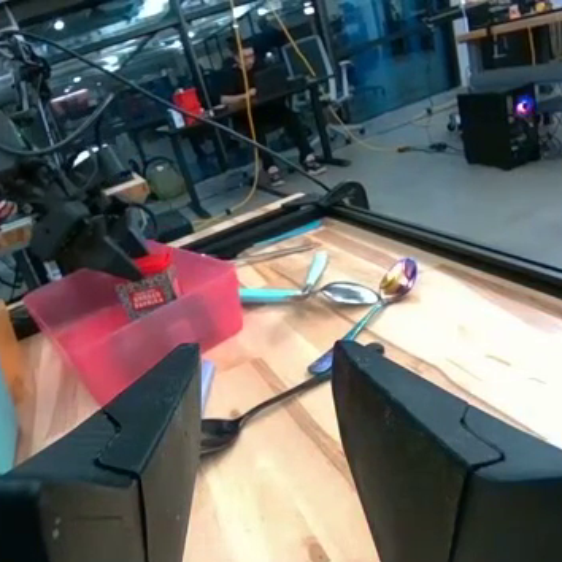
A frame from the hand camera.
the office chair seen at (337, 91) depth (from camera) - 199 inches
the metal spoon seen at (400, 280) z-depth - 20 inches
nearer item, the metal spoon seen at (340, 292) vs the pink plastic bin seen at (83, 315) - The metal spoon
